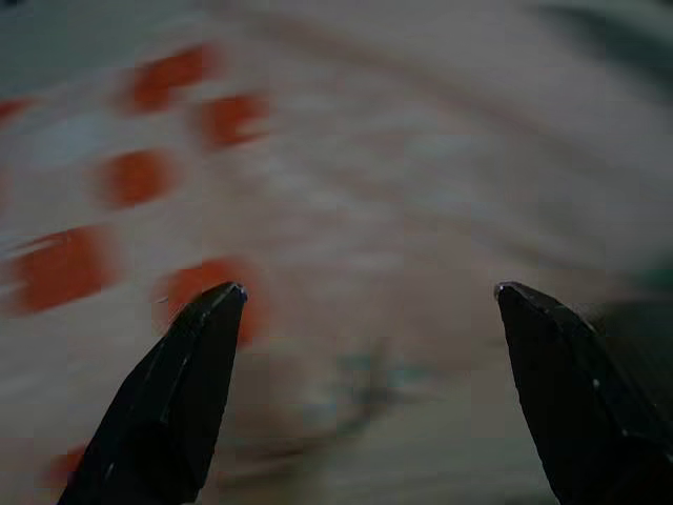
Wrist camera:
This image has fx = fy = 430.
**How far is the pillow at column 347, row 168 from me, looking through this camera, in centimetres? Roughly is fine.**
24

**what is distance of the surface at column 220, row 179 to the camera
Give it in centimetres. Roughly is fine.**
27

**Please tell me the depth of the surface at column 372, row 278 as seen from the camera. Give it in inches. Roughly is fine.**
9

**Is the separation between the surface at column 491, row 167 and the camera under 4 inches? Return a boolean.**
False

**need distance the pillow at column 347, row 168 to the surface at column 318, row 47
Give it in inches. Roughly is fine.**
3

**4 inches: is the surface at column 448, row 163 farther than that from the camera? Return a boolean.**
True

